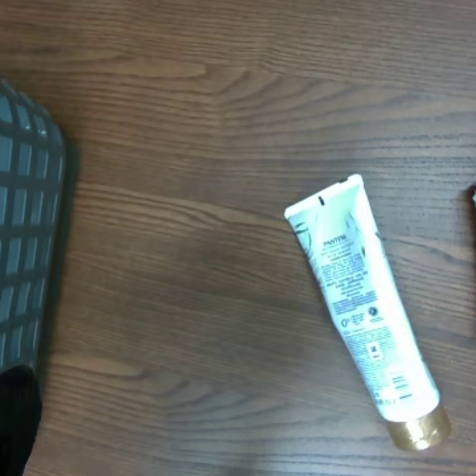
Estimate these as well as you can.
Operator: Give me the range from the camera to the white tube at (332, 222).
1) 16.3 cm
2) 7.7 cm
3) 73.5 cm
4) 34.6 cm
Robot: 4
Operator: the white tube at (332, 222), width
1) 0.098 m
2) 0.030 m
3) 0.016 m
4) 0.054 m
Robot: 4
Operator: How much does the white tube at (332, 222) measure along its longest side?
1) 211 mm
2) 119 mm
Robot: 1
